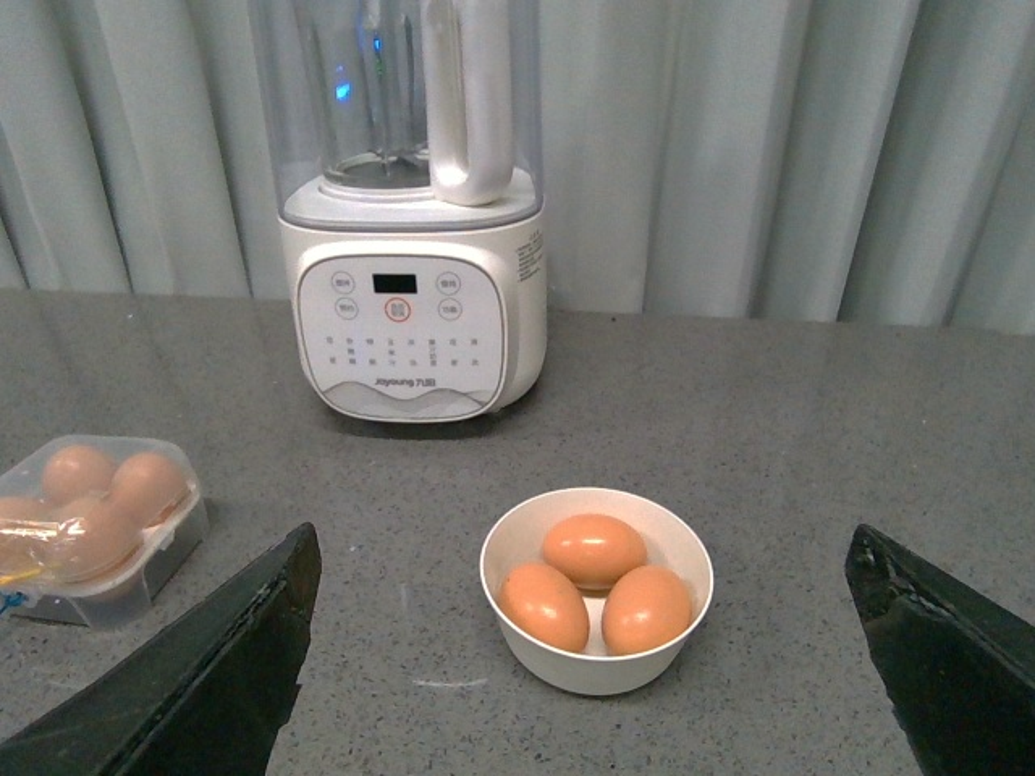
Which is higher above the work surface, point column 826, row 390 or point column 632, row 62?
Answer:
point column 632, row 62
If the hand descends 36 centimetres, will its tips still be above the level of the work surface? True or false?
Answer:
false
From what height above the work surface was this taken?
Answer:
about 28.7 centimetres
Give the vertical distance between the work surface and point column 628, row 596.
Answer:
about 4.1 centimetres
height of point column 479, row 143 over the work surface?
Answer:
about 21.6 centimetres
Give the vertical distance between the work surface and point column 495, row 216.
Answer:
about 17.0 centimetres
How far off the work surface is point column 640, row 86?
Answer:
about 22.8 centimetres
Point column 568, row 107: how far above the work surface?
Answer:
about 21.0 centimetres
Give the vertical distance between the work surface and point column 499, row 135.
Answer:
about 22.0 centimetres
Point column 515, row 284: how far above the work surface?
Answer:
about 12.2 centimetres
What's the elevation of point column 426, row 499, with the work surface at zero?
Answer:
about 0.0 centimetres
